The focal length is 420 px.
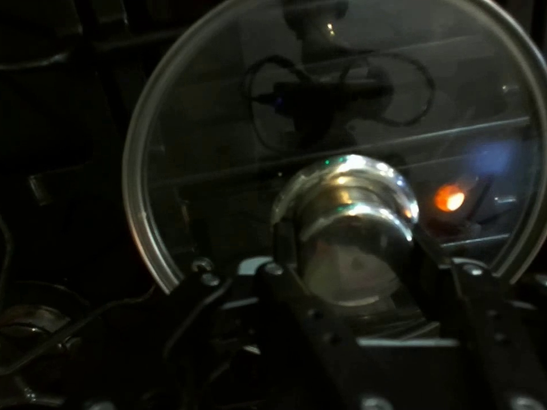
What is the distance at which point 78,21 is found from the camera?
0.19 m

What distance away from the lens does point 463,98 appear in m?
0.17

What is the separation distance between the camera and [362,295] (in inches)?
6.08

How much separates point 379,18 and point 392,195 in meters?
0.07

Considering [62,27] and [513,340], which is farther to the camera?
[62,27]

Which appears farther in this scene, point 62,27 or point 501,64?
point 62,27

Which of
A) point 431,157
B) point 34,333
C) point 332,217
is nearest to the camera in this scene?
point 332,217

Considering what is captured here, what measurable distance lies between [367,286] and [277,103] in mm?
84

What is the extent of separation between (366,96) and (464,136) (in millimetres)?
47

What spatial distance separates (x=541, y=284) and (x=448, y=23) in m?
0.10

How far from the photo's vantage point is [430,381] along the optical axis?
86mm

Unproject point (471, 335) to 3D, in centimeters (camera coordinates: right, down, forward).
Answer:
(4.3, 2.8, 9.1)

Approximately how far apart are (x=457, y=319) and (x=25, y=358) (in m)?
0.25

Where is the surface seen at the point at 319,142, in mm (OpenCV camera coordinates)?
(21, -29, 190)

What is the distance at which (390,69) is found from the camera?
169 mm

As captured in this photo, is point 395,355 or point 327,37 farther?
point 327,37

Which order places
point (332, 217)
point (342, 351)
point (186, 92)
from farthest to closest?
point (186, 92) > point (332, 217) > point (342, 351)

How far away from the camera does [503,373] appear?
77mm

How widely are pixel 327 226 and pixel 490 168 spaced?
9.0 centimetres

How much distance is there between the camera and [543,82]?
6.39 inches

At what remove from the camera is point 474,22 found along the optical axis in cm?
15.3

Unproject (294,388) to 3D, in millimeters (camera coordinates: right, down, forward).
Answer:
(4, 37, 84)

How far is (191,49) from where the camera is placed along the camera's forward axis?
15.6 centimetres
